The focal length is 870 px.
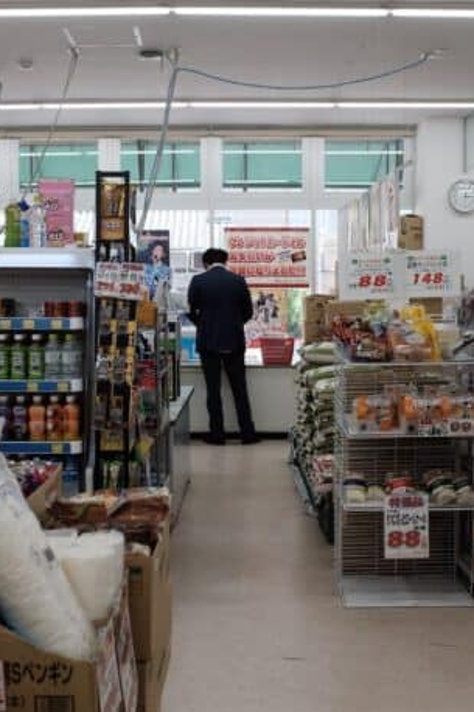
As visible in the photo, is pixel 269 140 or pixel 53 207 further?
pixel 269 140

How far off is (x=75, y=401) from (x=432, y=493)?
1799 mm

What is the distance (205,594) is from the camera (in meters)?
4.26

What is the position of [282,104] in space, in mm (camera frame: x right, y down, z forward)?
(449, -2503, 8719)

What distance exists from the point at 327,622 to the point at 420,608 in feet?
1.55

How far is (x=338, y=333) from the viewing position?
4249mm

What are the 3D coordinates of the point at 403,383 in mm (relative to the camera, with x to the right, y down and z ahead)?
(801, 131, 4200)

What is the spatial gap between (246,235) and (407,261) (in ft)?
18.7

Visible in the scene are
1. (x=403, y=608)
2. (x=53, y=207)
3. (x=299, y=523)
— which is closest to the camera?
(x=403, y=608)

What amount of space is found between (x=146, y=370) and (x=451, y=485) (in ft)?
5.58

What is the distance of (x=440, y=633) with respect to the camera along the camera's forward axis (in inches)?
146

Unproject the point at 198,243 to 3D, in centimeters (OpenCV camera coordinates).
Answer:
(-44, -128, 994)

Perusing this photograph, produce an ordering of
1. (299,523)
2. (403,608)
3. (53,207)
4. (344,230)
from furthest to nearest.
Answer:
(344,230), (299,523), (53,207), (403,608)

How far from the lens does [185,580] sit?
14.7 ft

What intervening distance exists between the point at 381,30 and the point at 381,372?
11.5 feet

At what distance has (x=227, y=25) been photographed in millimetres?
6503

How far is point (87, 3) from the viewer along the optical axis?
19.6ft

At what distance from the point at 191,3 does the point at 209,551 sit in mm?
3673

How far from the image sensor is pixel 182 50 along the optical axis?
7.10m

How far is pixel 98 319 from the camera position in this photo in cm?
428

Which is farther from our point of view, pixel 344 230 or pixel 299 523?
pixel 344 230

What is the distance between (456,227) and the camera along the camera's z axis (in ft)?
30.5

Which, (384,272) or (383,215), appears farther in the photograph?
(383,215)
